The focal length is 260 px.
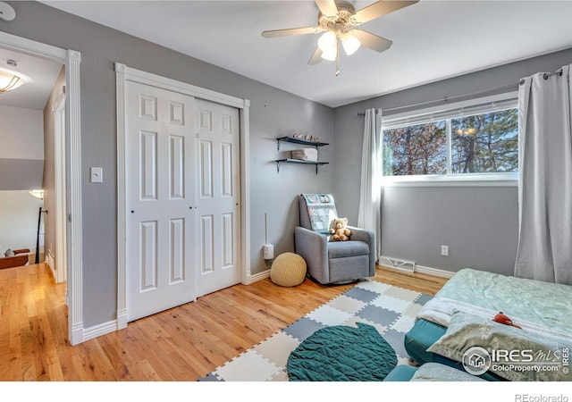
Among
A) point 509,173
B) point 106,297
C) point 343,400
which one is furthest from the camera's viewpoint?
point 509,173

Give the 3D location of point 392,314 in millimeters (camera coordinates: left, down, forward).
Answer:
(-948, 1012, 2287)

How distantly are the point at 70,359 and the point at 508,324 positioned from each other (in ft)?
8.81

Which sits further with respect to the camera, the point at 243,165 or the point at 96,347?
the point at 243,165

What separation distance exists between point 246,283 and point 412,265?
2.19 metres

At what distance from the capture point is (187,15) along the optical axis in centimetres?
191

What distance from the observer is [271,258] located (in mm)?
3225

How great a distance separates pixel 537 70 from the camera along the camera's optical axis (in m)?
2.55

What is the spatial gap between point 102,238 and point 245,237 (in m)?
1.39

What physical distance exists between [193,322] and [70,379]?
82 cm

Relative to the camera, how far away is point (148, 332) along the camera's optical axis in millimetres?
2027

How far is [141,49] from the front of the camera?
86.2 inches

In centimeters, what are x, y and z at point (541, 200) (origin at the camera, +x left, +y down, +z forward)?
(-242, 0, 244)

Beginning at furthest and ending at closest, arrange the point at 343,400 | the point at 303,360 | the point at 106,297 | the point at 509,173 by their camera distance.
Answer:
1. the point at 509,173
2. the point at 106,297
3. the point at 303,360
4. the point at 343,400

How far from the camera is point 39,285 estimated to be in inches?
116

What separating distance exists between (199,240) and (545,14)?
11.3 ft

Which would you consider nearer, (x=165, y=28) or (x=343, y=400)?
(x=343, y=400)

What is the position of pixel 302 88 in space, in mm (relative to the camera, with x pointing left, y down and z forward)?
(-217, -1470, 3377)

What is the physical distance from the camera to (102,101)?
78.0 inches

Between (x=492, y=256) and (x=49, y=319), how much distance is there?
174 inches

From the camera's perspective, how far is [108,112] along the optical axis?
201cm

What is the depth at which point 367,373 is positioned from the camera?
5.06ft

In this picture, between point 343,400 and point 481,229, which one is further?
point 481,229
